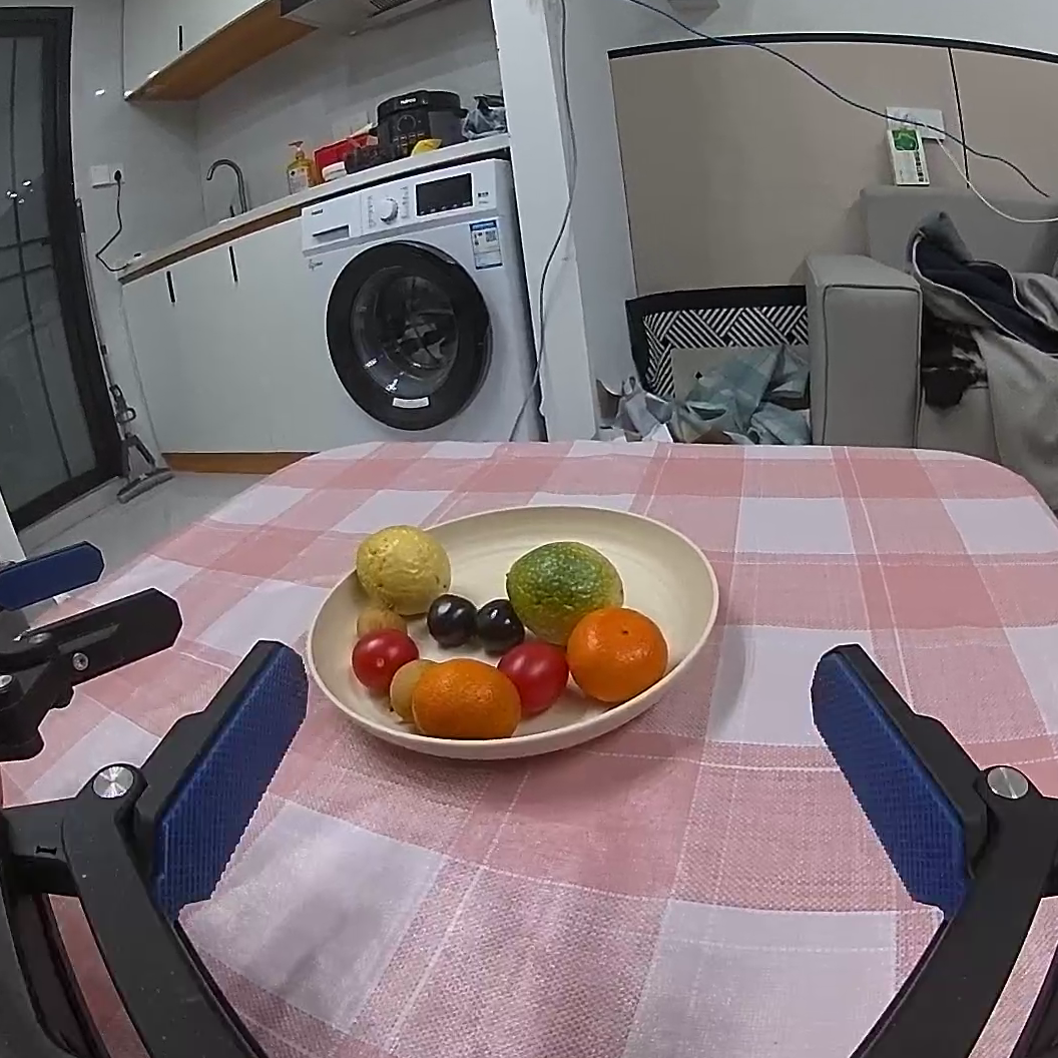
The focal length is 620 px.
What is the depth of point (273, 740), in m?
0.090
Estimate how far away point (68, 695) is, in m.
0.121
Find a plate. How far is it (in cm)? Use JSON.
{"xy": [667, 577], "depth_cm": 31.5}
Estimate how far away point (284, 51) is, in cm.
179.6
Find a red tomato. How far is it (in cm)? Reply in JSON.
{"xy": [539, 667], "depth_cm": 23.2}
